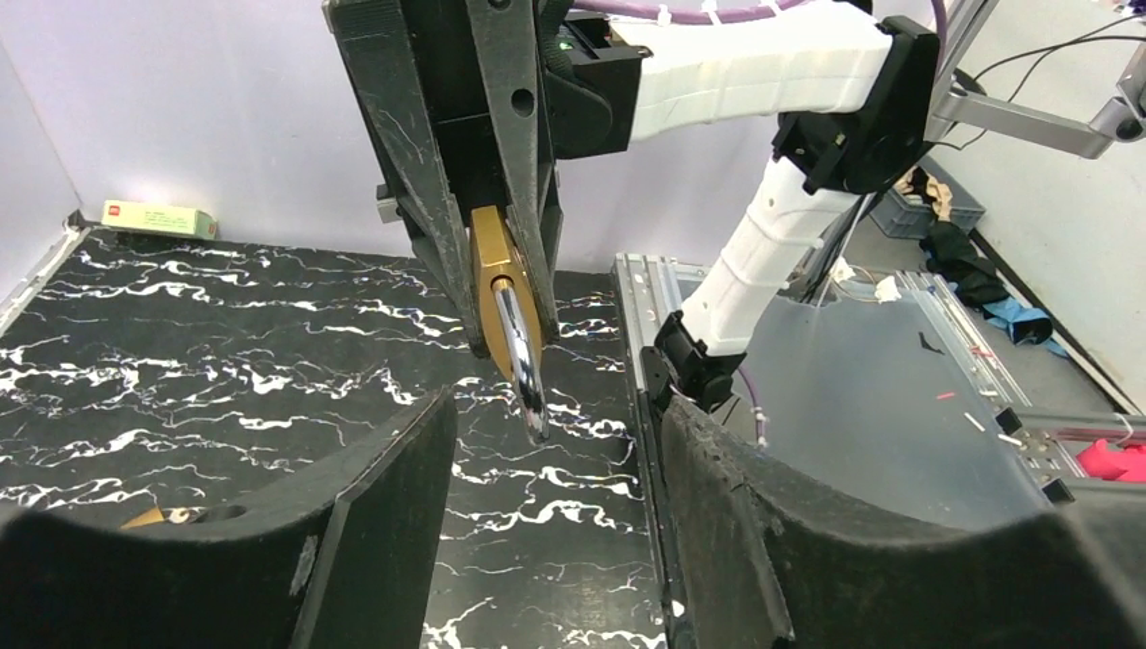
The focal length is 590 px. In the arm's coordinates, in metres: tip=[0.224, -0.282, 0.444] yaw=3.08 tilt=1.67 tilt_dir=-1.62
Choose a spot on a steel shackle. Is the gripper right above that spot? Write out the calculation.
Steel shackle: at (523, 349)
Going straight down, the gripper lands at: (549, 413)
Gap right in the image ~ -0.007 m
Gap up in the image ~ 0.020 m
Image right, in the arm's axes = (cos(yaw), sin(yaw)) = (cos(3.08), sin(3.08)) = (-0.998, 0.062)
Image up, in the arm's axes = (-sin(yaw), cos(yaw)) = (-0.062, -0.998)
Move = gap right * image right + gap up * image up = -0.007 * (-0.998, 0.062) + 0.020 * (-0.062, -0.998) = (0.006, -0.020) m
Target = tip + move = (0.224, -0.282) + (0.006, -0.020) = (0.230, -0.302) m
Distance to move = sqrt(0.006**2 + (-0.020)**2) = 0.021 m
Lined up (within 0.02 m)? 0.021 >= 0.02, so no
